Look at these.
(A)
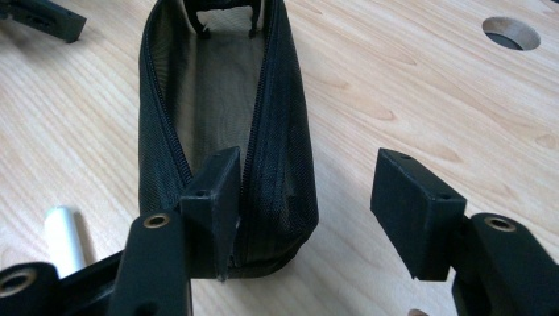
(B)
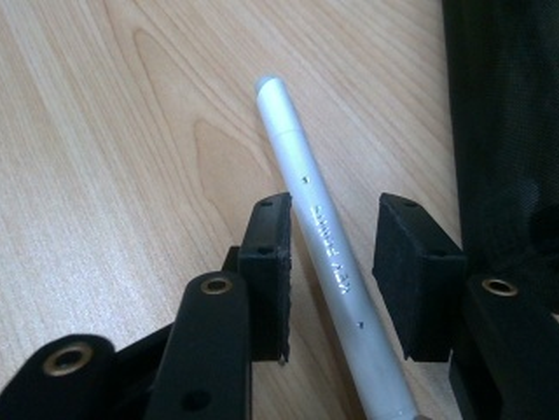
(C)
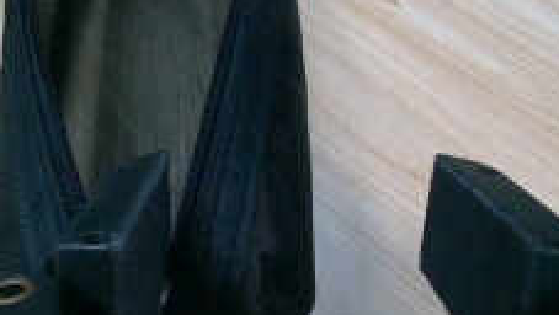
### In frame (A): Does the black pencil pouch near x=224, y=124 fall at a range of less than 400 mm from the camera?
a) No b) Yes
b) Yes

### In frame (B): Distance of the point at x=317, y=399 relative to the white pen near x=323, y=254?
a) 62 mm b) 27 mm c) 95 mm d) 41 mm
d) 41 mm

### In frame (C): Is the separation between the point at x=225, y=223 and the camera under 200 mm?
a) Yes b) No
a) Yes

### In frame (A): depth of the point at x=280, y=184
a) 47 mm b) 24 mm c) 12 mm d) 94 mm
d) 94 mm

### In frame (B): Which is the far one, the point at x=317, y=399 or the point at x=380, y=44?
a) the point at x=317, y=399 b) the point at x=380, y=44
b) the point at x=380, y=44

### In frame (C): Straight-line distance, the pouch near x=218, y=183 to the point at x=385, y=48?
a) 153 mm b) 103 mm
a) 153 mm

